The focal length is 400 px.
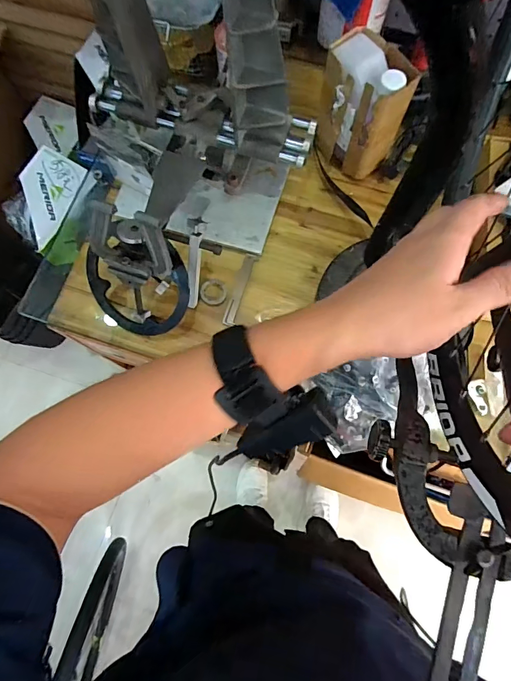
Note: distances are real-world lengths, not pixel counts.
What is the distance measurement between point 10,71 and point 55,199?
1.839 feet

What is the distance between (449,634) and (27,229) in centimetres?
137.5

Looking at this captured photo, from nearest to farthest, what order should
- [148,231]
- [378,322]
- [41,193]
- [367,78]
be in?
1. [378,322]
2. [148,231]
3. [367,78]
4. [41,193]

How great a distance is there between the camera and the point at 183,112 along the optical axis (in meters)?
0.624

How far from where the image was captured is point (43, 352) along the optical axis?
149.0cm

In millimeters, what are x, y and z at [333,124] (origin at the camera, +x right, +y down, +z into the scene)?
(133, -367, 678)

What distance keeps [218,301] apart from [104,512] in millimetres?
927

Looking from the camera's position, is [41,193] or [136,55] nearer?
[136,55]

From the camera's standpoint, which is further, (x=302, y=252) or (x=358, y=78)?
(x=302, y=252)

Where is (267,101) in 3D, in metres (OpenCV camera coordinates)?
(0.017, -0.340, 0.568)

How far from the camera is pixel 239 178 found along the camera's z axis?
2.384 feet

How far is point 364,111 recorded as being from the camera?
1.997ft

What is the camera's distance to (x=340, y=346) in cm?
23.7

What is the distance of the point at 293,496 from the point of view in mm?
1327

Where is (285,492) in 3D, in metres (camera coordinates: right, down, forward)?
(0.101, 0.512, 1.332)

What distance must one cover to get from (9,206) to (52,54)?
615 millimetres

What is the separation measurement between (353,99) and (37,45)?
132.1 cm

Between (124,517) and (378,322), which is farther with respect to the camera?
(124,517)

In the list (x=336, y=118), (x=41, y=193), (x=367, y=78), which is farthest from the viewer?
(x=41, y=193)

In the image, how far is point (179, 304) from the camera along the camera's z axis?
624 millimetres

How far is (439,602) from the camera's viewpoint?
1.057 metres

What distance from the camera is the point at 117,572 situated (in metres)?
1.158

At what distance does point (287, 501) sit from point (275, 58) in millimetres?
1220
